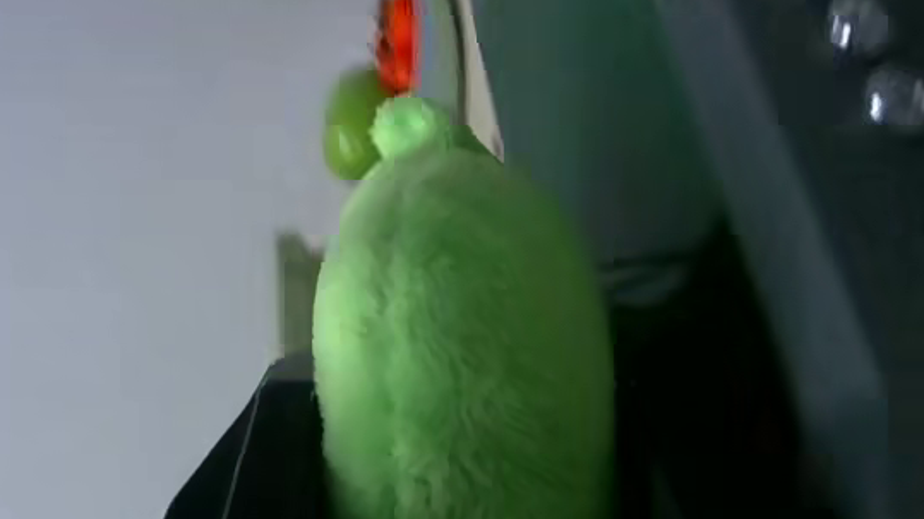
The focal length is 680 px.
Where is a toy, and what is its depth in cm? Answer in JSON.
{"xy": [465, 350], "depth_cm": 6.2}
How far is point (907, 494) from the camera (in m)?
0.07
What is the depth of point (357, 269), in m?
0.07
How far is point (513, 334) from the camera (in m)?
0.06
